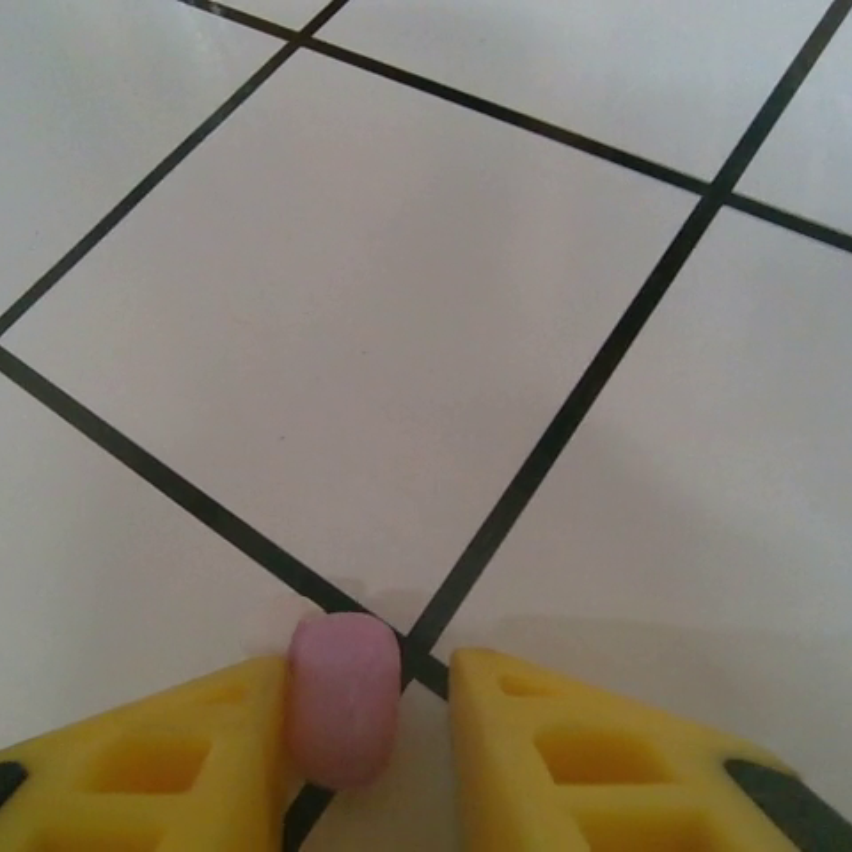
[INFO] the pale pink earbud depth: 3.4 in.
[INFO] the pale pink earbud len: 0.8 in.
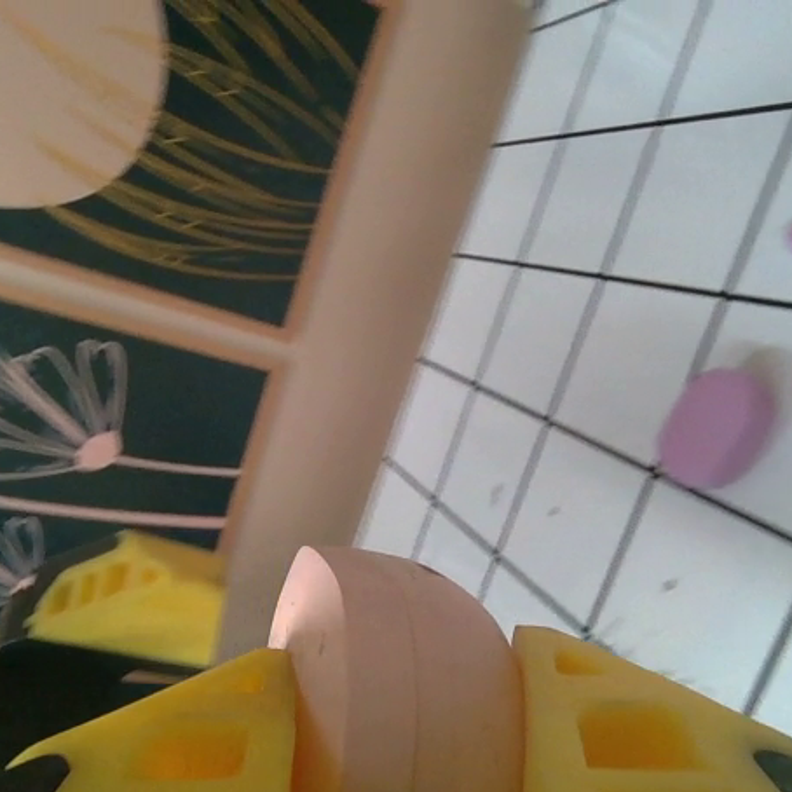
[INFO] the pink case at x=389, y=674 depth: 3.0 in.
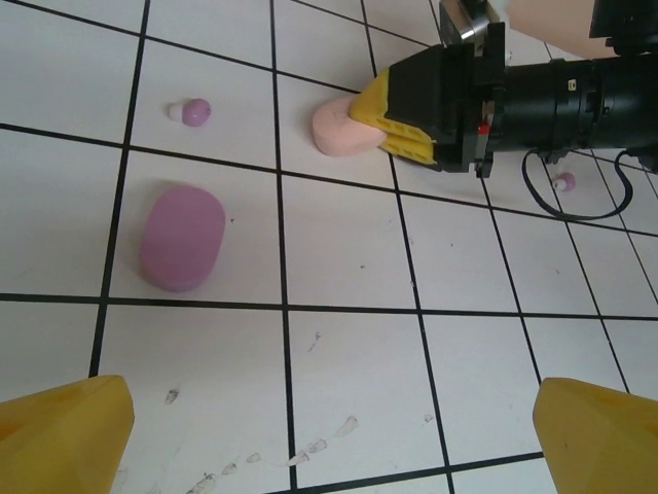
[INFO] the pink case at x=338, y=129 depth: 12.0 in.
